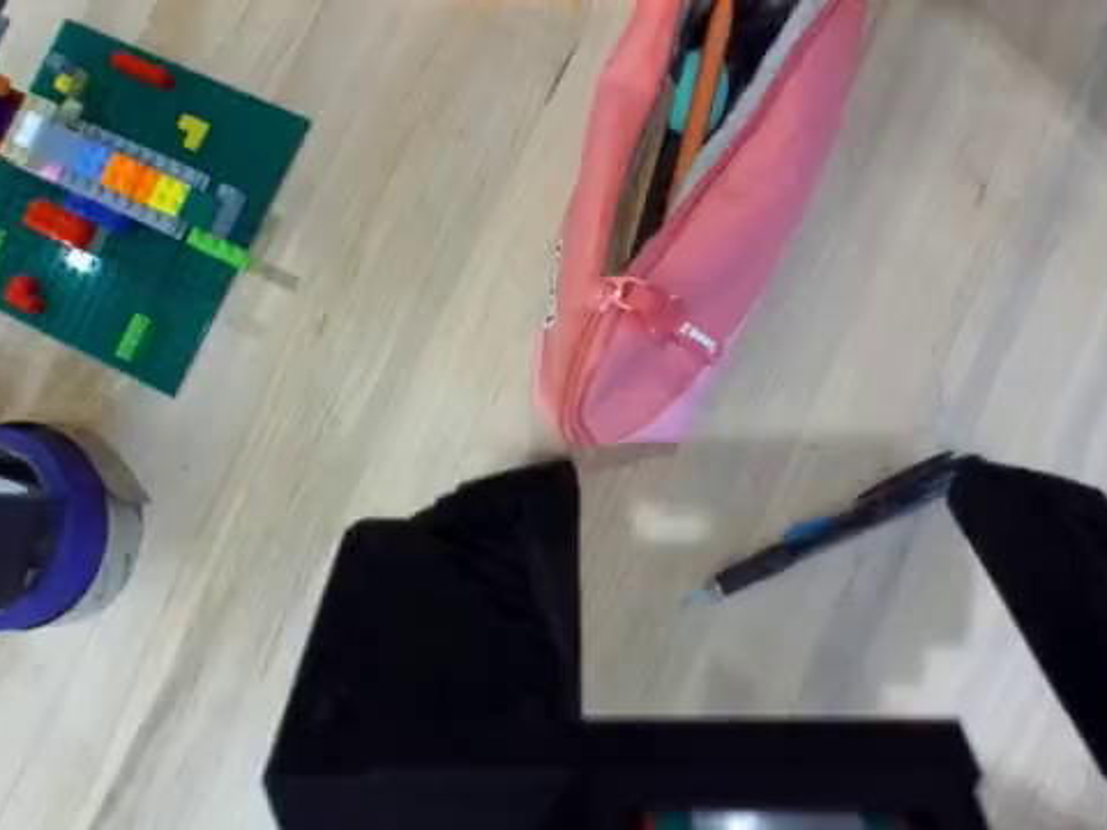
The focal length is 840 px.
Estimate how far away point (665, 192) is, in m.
0.38
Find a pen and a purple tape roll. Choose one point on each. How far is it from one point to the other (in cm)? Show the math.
Pen: pixel (916, 485), depth ≈ 37.2 cm
Purple tape roll: pixel (24, 441), depth ≈ 38.6 cm
Gap in the image plane ≈ 40.5 cm
Depth gap = 38.6 − 37.2 = 1.4 cm
Total distance = √(gap in the image plane² + depth gap²) = √(40.5² + 1.4²) = 40.5 cm
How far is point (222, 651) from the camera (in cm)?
41.5
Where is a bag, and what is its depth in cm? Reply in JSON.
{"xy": [656, 296], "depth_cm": 32.6}
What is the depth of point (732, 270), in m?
0.36
